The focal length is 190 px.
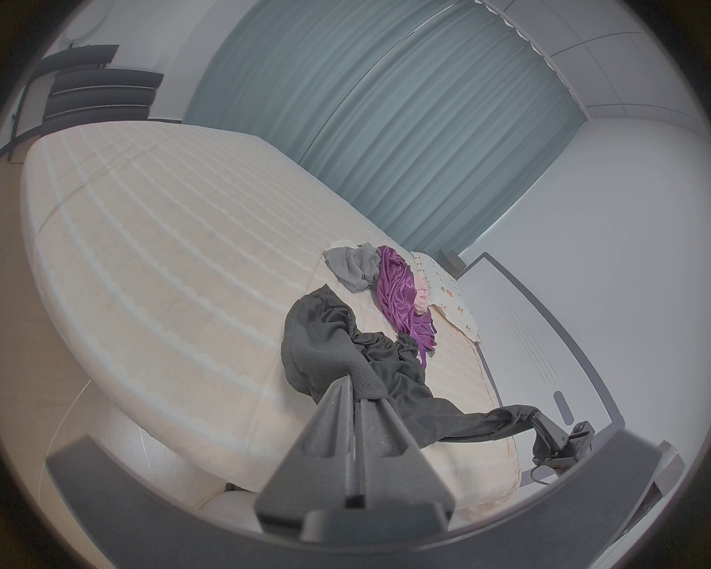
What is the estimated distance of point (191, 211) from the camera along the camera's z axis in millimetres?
325

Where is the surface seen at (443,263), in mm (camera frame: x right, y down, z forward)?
(825, -198, 1691)

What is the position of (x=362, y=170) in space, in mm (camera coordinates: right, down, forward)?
(63, -963, 1489)

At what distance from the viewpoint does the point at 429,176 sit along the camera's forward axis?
1.437m

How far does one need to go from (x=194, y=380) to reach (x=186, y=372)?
14 millimetres

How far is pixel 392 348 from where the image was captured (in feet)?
1.357

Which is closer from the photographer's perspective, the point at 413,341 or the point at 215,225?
the point at 215,225

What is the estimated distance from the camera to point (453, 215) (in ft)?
5.182

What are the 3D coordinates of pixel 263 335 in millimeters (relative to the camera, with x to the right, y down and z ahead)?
(-146, 82, 285)

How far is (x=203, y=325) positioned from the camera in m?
0.226

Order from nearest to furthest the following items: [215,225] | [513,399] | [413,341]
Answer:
1. [215,225]
2. [413,341]
3. [513,399]

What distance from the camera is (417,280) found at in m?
0.708

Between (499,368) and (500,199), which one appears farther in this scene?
(500,199)

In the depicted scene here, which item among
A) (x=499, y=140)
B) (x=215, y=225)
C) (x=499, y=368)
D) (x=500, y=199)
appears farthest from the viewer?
(x=500, y=199)

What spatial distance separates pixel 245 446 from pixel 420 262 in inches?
52.85

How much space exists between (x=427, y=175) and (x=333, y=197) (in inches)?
34.37

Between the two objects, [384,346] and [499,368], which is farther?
[499,368]

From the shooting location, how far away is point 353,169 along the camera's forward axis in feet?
4.882

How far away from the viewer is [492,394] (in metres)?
0.693

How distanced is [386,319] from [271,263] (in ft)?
1.162

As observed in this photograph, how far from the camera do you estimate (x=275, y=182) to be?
732 millimetres

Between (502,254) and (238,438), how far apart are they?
1.708m

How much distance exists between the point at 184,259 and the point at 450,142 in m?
1.844
